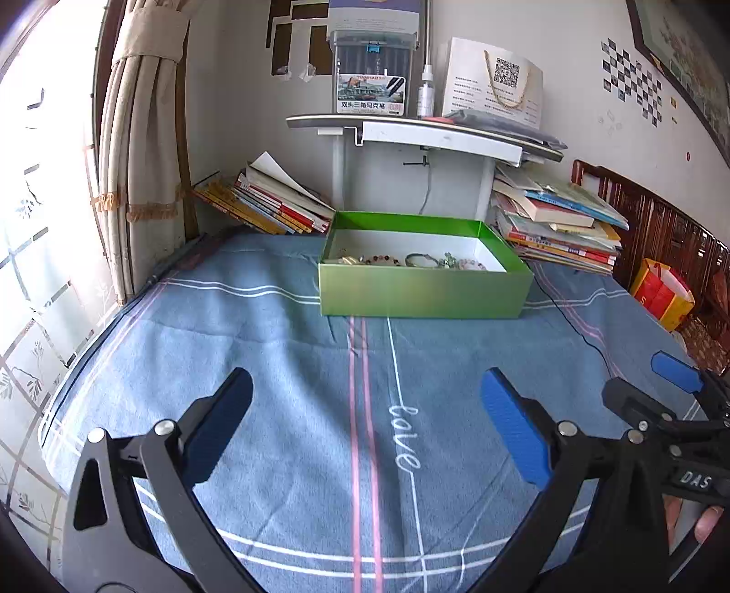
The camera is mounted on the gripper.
Prompt: Point (251, 117) is it farther from camera than point (170, 163)?
[A] Yes
[B] No
Response: A

Prompt: Estimate the true distance between point (268, 420) and point (345, 362).
[A] 4.0 inches
[B] 2.6 inches
[C] 9.8 inches
[D] 6.3 inches
Response: A

Prompt: Which is closer to the camera if you compare point (154, 219) and point (345, 362)?
[A] point (345, 362)
[B] point (154, 219)
Response: A

Prompt: Need the camera-distance difference: point (322, 138) minus point (297, 300).
[A] 18.4 inches
[B] 8.6 inches
Response: B

Prompt: Looking at this photo, what's the depth of point (268, 420)?
[A] 5.9 inches
[B] 8.7 inches
Response: B

Prompt: Roughly how far is point (251, 117) from point (322, 138) in the actual scene?
[A] 7.5 inches
[B] 15.6 inches
[C] 3.6 inches
[D] 1.8 inches
Response: A

